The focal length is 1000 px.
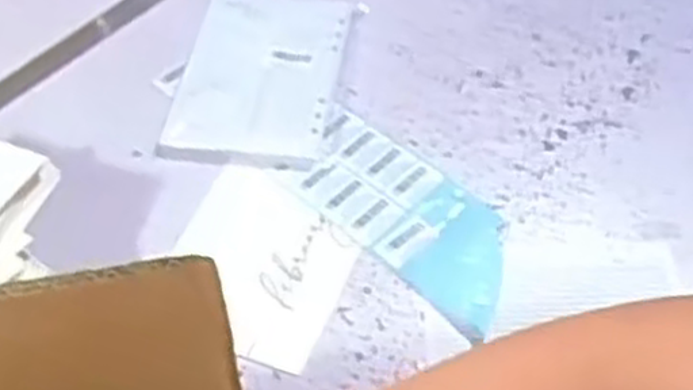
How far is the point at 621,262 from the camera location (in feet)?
2.74

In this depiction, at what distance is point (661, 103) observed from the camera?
0.94m

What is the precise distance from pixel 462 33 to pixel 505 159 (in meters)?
0.18

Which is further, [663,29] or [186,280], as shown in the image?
[663,29]

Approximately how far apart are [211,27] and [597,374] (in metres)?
0.72

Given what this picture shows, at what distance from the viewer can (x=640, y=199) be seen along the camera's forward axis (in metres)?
0.87

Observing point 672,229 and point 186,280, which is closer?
point 186,280

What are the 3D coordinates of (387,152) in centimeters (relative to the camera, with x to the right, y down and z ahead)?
(3.8, -3.9, 91.9)

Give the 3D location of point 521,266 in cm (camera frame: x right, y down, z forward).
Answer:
(14.7, 6.0, 83.7)

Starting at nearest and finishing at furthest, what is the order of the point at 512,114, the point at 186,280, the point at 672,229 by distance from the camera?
the point at 186,280 → the point at 672,229 → the point at 512,114

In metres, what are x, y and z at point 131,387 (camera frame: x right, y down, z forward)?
(-0.098, 0.089, 0.464)

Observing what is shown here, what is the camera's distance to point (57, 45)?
3.606ft

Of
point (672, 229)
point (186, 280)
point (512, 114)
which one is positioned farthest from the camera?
point (512, 114)

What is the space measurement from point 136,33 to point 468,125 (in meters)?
0.36

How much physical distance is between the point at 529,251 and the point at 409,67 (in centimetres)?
25.3

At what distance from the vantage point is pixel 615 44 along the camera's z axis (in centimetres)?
100.6

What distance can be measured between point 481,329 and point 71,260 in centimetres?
35.4

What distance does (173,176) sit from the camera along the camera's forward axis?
0.92 m

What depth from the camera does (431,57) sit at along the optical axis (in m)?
1.00

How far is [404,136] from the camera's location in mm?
933

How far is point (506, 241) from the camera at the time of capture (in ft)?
2.80

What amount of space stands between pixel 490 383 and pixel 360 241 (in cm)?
45.4

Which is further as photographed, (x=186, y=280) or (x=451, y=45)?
(x=451, y=45)
